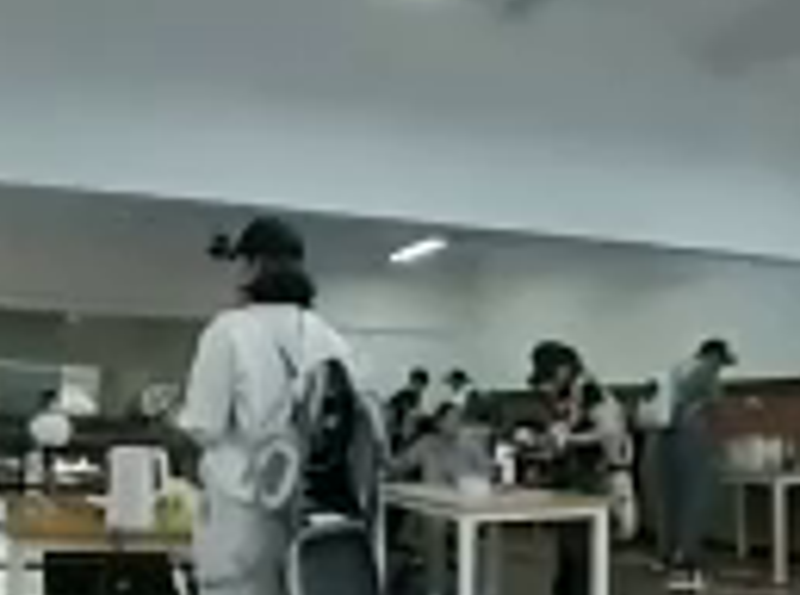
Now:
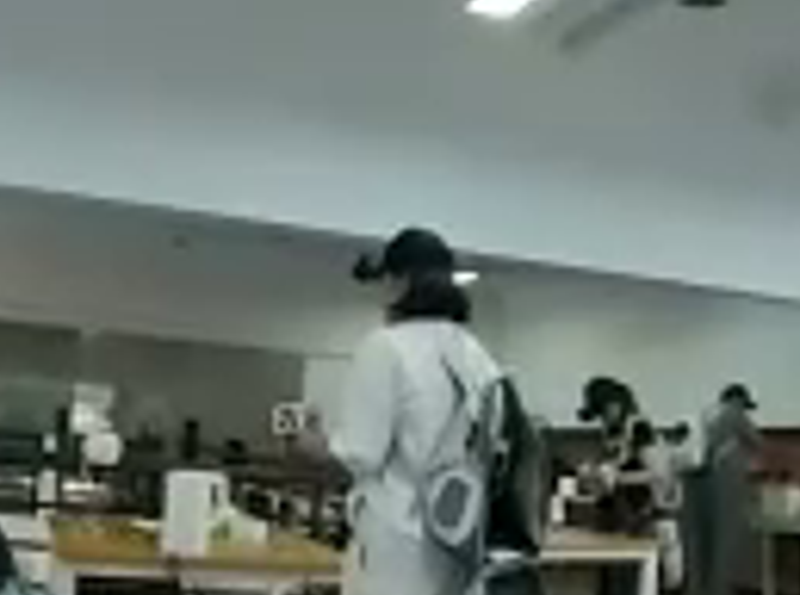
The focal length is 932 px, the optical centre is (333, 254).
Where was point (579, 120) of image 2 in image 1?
[523, 87]
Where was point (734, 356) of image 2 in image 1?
[703, 312]
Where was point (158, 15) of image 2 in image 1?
[98, 4]
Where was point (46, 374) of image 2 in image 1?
[34, 358]
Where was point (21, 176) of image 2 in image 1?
out of view
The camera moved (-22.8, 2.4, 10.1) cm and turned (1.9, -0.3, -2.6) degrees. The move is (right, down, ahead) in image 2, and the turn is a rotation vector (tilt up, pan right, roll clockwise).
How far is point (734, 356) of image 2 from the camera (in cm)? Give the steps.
Match in image 1: (703, 312)
Lens distortion: too large to triangulate
Depth ~ 599.1 cm
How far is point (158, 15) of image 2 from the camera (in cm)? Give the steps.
Match in image 1: (98, 4)
Lens distortion: too large to triangulate
Depth ~ 432.7 cm
